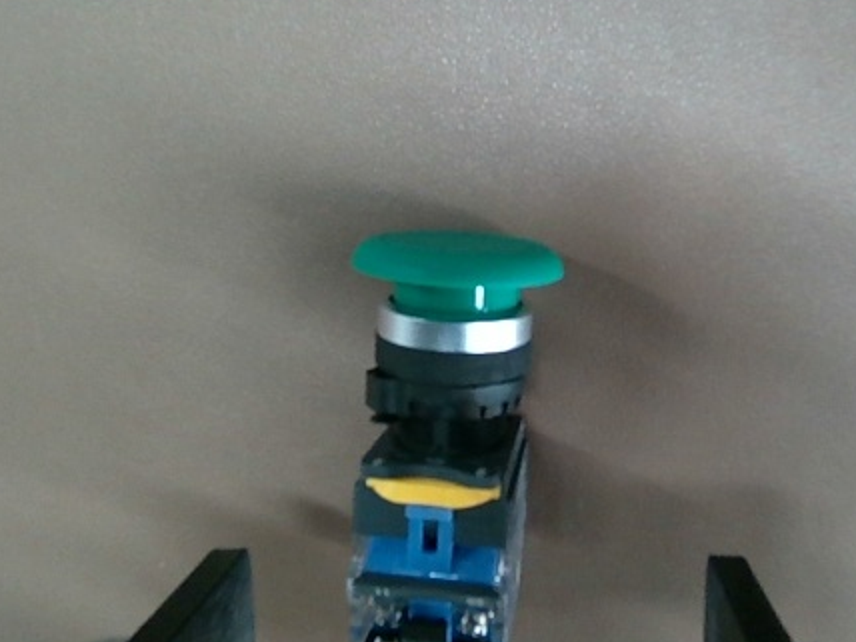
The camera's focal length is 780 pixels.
Centering the claw on the green cap means moving it 0.4cm left and 6.6cm up.
Looking through the camera, the green cap is about 13.0cm away.
